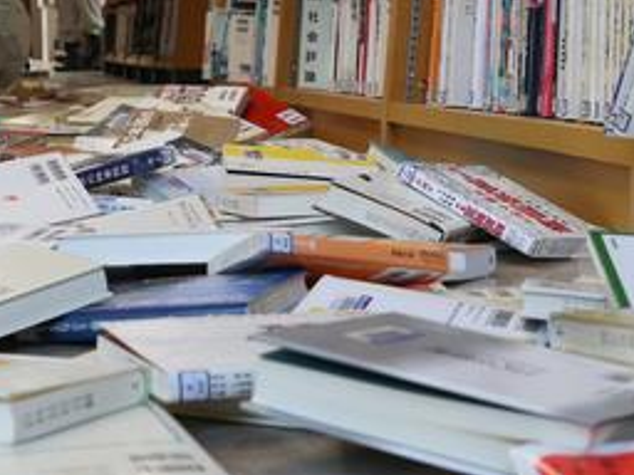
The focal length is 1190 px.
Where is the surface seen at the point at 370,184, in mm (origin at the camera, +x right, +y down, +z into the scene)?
(74, -76, 1726)

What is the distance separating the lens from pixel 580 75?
191 cm

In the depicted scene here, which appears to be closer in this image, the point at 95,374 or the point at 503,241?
the point at 95,374

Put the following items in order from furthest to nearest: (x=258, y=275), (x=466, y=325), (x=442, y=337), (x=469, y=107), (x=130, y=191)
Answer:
(x=469, y=107) → (x=130, y=191) → (x=258, y=275) → (x=466, y=325) → (x=442, y=337)

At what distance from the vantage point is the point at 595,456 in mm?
703

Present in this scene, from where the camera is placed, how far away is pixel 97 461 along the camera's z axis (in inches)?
28.9

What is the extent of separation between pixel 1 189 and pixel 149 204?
213 millimetres

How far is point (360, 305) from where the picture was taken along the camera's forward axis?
113 cm

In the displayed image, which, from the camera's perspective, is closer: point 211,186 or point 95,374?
point 95,374

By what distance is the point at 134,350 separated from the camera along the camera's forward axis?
93 centimetres

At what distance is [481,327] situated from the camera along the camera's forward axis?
1.06 metres

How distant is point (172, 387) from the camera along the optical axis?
0.86 metres

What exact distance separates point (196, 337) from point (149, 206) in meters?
0.62

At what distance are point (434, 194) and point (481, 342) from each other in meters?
0.82

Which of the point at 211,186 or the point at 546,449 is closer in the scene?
the point at 546,449

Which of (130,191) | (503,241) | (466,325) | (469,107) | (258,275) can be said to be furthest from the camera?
(469,107)

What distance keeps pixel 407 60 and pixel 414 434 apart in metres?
1.90

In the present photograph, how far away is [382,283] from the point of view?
132 cm

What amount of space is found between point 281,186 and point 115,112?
148cm

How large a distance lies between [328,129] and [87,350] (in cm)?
225

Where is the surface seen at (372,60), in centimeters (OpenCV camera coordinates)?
(14, -44, 304)

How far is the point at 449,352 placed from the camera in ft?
2.69

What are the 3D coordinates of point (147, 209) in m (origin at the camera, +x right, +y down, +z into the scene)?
(-0.22, -0.04, 1.50)
